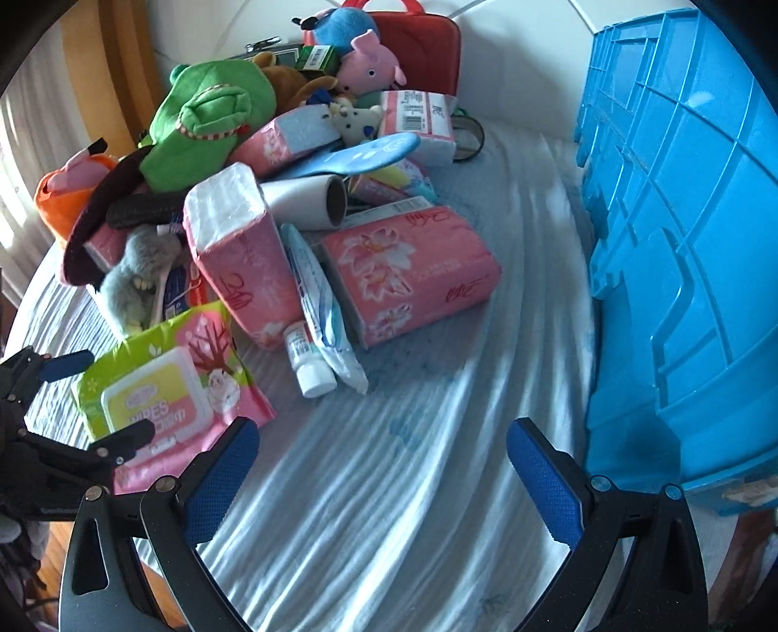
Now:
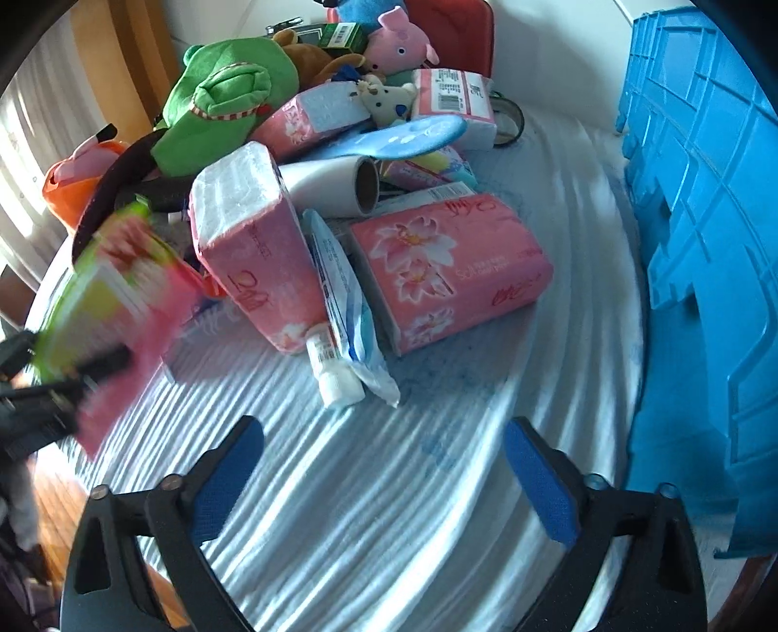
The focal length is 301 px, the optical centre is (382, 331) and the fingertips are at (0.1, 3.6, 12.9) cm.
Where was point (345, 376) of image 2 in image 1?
[319, 367]
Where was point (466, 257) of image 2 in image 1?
[422, 261]
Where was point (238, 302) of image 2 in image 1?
[226, 301]
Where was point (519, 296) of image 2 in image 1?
[471, 293]
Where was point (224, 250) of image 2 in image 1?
[218, 255]
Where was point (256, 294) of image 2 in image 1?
[242, 294]
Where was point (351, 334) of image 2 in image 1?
[323, 325]
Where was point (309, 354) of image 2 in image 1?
[288, 349]
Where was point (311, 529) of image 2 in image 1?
[294, 510]
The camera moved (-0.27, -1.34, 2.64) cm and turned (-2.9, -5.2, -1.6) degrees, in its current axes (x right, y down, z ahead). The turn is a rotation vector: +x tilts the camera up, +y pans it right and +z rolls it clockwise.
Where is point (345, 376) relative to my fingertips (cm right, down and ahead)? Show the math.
Same point in image 1: (319, 367)
Lens distortion: small
Corrected for the turn = (319, 367) rotated by (2.9, 5.2, 1.6) degrees = (347, 350)
Shift in y = 350 − 376 = -26 px
Pixels from centre = 350 − 331 = 19 px
Depth = (focal length × move down − pixels from centre × move ahead) ÷ shift = (301 × (-1.34) − 19 × 2.64) ÷ (-26) = (-403.34 − 50.16) ÷ (-26) = -453.5 ÷ (-26) = 17.4 cm
Right of the camera = (x − centre x) × depth ÷ focal length = (345 − 382) × 17.4 ÷ 301 = -2.1 cm
Down from the camera = (y − centre y) × depth ÷ focal length = (376 − 331) × 17.4 ÷ 301 = 2.6 cm
From the fingertips = (right, down, depth) − fingertips = (-2.1, 2.6, 17.4) − (0.1, 3.6, 12.9) = (-2.2, -1.0, 4.5) cm
Between the fingers? no
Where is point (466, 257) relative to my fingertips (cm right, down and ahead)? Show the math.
Same point in image 1: (422, 261)
Lens distortion: too large to triangulate
Depth by eye ≈ 16.6 cm
Right of the camera ≈ 4.9 cm
Down from the camera ≈ -4.3 cm
From the fingertips = (right, down, depth) − fingertips = (4.9, -4.3, 16.6) − (0.1, 3.6, 12.9) = (4.8, -7.9, 3.7) cm
Between the fingers? no
